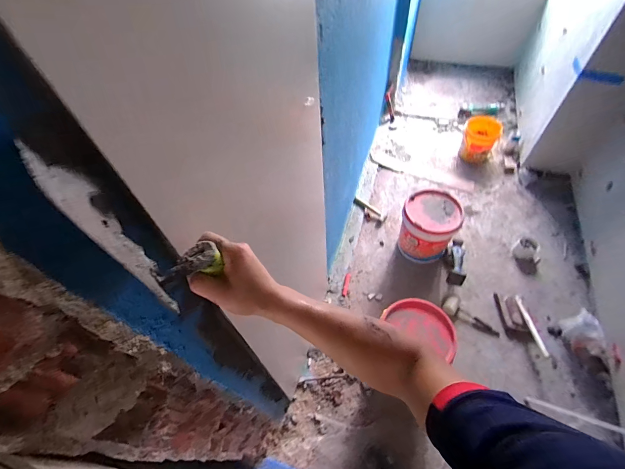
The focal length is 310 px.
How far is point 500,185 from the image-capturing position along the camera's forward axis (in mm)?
2106

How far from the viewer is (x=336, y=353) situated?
0.417m

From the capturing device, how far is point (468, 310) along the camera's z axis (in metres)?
1.682

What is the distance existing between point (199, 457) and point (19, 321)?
599 millimetres

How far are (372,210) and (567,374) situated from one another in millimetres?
1305

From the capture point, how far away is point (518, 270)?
1797mm

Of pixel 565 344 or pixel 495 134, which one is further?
pixel 495 134

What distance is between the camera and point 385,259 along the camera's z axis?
5.895 feet

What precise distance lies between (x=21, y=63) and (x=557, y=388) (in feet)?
6.533

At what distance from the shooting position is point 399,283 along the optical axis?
1779mm

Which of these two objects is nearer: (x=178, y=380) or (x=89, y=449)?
(x=89, y=449)

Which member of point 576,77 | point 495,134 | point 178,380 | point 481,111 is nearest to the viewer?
point 178,380

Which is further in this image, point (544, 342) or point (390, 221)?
point (390, 221)

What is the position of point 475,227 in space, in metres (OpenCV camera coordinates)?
(1.016, -0.046, 1.931)

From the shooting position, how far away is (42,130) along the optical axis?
23.2 cm

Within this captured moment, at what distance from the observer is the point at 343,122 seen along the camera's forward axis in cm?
126.8

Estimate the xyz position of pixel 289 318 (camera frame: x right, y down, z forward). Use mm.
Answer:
(-30, 108, 400)

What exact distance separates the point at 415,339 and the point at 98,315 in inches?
50.28

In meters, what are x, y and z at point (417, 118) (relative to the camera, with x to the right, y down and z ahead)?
(0.845, -0.937, 2.507)

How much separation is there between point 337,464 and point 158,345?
1170 mm

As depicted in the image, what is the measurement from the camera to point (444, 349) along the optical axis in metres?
1.319

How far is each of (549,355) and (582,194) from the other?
3.358ft

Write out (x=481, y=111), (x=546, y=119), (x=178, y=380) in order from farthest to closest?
(x=481, y=111) > (x=546, y=119) > (x=178, y=380)
